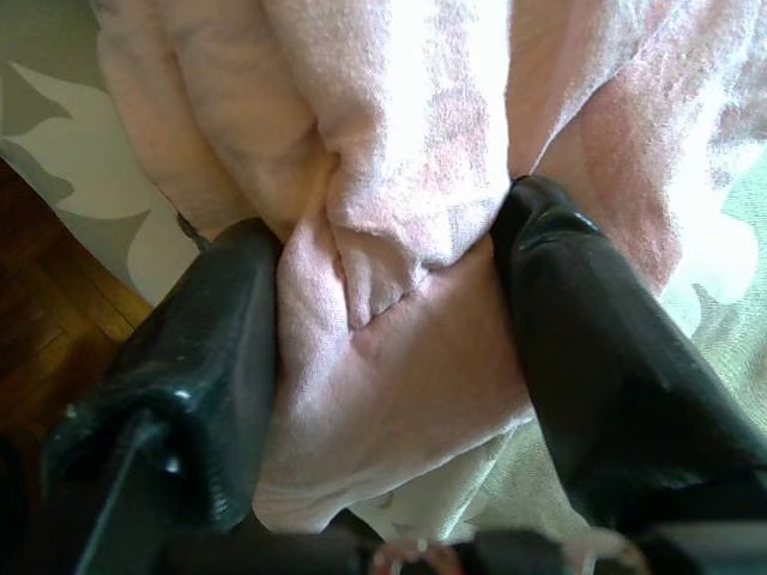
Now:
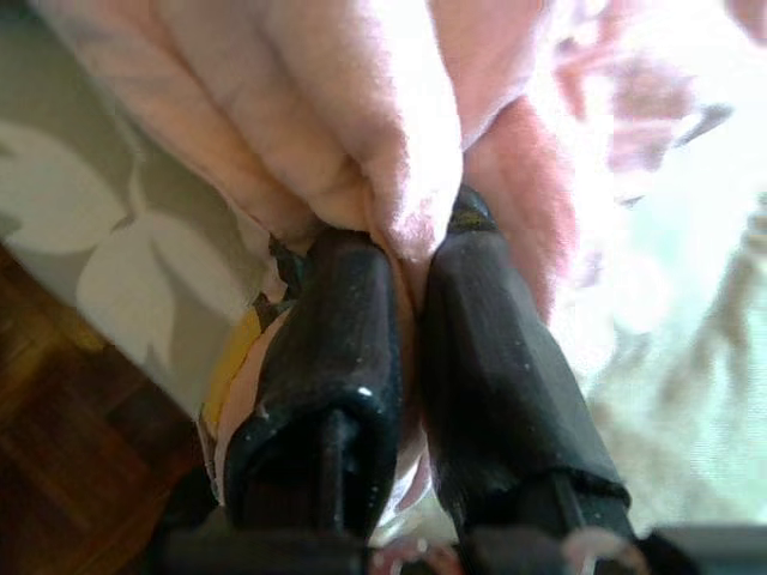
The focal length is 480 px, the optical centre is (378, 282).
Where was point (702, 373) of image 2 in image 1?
out of view
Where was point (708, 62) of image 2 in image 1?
out of view
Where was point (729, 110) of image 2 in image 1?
out of view
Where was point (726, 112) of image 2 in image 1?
out of view
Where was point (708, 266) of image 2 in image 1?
out of view
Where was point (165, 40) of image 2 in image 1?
out of view
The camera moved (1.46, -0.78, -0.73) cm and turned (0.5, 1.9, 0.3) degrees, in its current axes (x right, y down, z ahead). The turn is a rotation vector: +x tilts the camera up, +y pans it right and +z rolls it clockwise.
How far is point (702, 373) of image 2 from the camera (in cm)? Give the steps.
Match in image 1: out of view, so can't triangulate
Depth by eye ≈ 12.0 cm
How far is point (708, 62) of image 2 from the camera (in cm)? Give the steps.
Match in image 1: out of view, so can't triangulate
Depth by eye ≈ 9.9 cm
